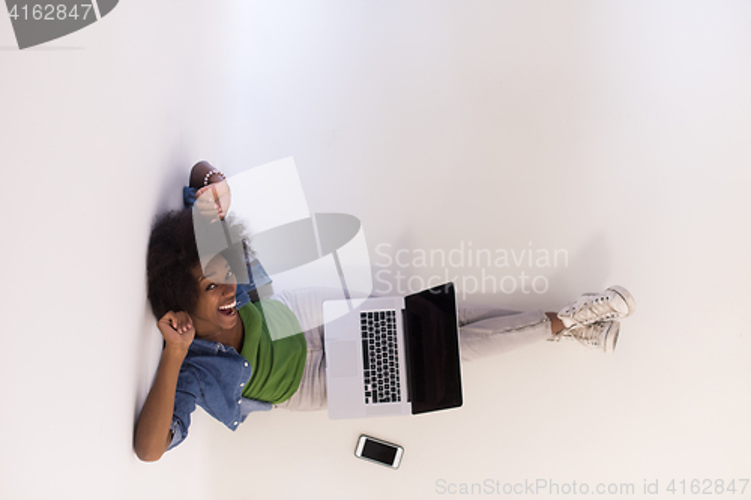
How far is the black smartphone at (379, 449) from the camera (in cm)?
191.7
